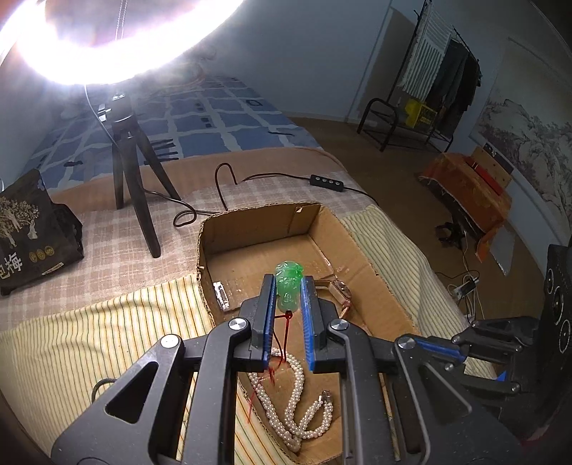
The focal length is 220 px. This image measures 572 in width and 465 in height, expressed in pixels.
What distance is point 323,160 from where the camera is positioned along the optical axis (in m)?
0.522

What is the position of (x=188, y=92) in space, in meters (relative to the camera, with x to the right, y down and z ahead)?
(-0.435, -0.593, 0.778)

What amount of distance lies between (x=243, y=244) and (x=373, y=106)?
6.647 feet

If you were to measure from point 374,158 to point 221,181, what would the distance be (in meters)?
1.396

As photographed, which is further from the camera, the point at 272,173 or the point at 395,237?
the point at 272,173

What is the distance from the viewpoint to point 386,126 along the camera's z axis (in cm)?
206.4

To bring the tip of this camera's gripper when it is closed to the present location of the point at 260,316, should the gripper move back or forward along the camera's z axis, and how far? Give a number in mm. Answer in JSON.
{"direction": "back", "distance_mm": 47}

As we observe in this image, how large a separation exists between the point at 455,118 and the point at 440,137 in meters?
0.431

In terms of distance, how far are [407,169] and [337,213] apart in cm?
147.8

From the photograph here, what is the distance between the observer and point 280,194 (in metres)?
0.387

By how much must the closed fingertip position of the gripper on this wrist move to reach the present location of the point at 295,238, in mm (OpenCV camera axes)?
(14, -18, 188)

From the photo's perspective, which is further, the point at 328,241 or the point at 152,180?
the point at 152,180

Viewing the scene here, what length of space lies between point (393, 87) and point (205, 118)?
1.512m

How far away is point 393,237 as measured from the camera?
0.369 m

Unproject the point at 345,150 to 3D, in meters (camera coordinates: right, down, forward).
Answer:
(0.417, -0.534, 1.450)

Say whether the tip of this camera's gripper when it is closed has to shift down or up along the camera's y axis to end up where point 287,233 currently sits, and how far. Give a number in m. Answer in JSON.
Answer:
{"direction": "up", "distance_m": 0.025}

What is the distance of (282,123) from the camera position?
0.679 m

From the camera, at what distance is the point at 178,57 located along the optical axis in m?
0.616

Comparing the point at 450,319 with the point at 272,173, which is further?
the point at 272,173

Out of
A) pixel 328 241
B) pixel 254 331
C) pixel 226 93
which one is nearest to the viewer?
pixel 254 331

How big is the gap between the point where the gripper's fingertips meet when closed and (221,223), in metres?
0.139

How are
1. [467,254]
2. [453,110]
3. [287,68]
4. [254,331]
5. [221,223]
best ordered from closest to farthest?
[254,331] < [221,223] < [467,254] < [287,68] < [453,110]

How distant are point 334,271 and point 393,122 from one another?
1.625 m

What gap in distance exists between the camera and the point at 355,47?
1.316m

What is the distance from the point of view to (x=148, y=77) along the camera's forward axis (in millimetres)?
613

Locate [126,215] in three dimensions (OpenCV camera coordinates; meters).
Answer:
(-0.250, -0.016, 0.280)

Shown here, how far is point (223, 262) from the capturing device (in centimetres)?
26.1
